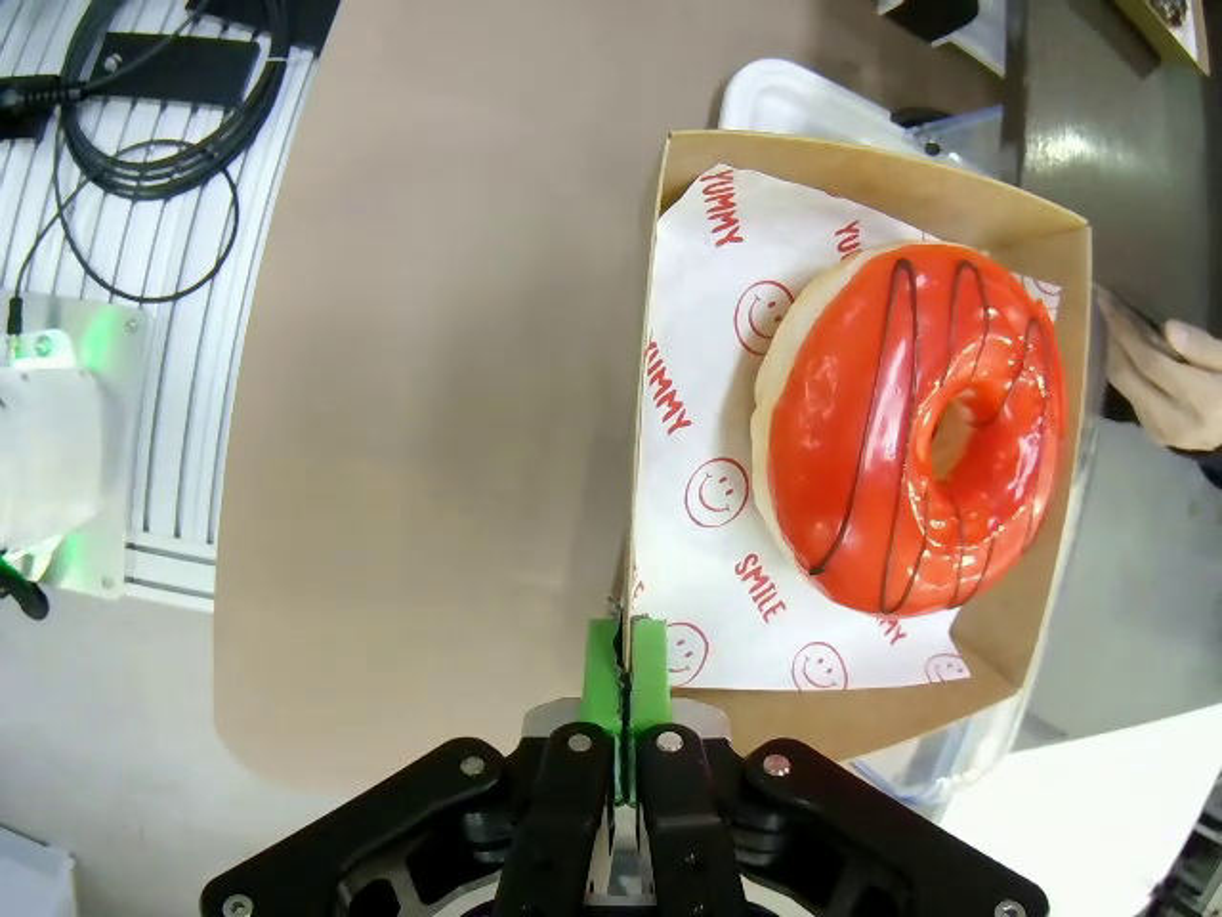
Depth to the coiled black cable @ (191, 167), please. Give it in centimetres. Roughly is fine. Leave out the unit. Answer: 43
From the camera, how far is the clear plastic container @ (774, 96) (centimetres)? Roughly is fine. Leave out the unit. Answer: 41
